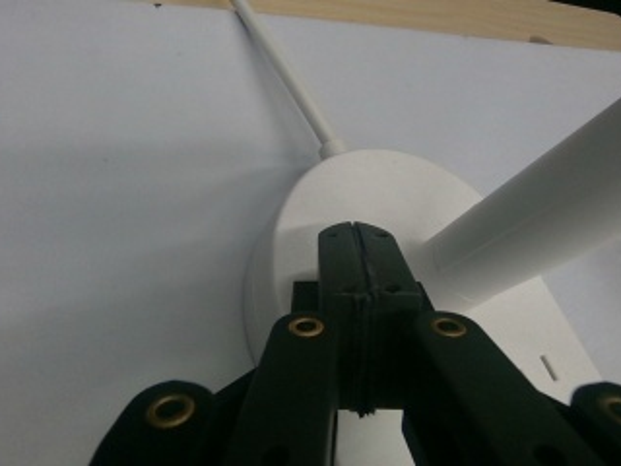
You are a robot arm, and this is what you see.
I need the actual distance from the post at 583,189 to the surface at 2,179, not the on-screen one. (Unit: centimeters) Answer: 14.8 cm
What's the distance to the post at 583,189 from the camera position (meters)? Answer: 0.076 m
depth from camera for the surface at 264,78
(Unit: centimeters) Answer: 18.5 cm
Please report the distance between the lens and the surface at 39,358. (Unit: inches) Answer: 4.2 in
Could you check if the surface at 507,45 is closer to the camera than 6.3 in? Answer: no
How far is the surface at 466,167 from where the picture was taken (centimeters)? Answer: 21.3 cm
